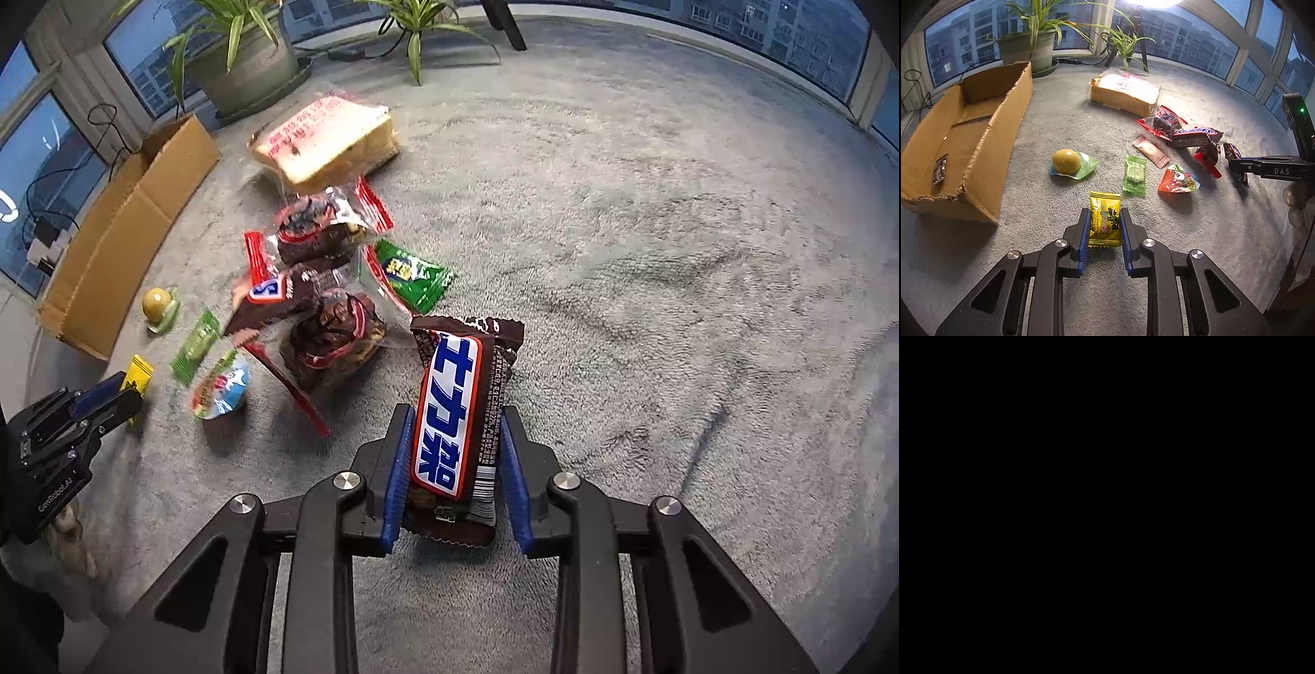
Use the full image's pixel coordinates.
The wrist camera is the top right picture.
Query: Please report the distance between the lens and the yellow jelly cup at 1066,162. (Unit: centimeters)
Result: 15.2 centimeters
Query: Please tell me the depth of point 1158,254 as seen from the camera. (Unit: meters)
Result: 0.069 meters
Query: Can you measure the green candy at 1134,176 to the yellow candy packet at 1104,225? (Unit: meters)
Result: 0.069 meters
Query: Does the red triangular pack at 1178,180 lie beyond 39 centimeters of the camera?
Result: No
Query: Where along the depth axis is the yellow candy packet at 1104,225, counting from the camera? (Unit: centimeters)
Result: 11.6 centimeters
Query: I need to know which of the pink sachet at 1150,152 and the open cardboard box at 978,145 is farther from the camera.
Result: The pink sachet
